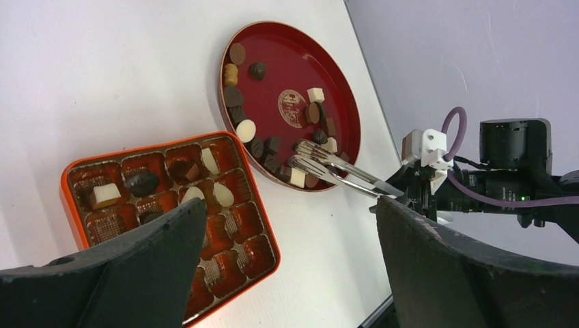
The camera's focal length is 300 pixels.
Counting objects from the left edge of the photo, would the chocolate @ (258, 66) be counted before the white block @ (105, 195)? No
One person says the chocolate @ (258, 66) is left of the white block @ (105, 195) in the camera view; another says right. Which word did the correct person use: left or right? Right
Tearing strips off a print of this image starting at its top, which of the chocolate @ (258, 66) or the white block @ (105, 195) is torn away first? The chocolate
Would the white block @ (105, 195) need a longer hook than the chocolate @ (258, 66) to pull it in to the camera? No
